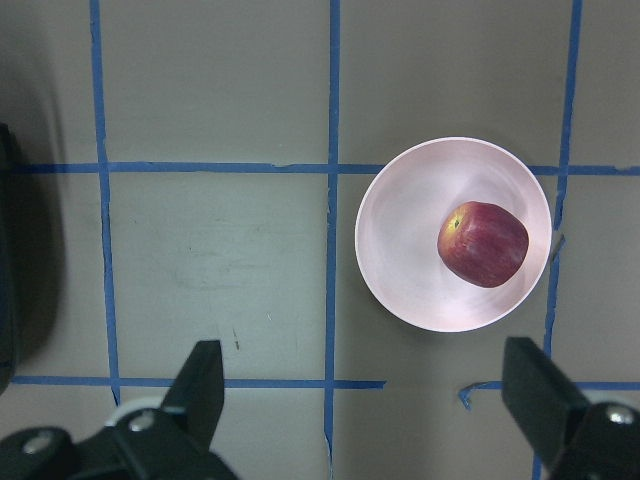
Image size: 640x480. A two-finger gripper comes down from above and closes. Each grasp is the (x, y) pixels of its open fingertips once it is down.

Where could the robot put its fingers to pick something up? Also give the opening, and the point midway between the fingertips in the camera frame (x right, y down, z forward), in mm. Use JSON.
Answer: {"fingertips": [[458, 283], [509, 205]], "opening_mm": 87, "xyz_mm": [147, 6, 444]}

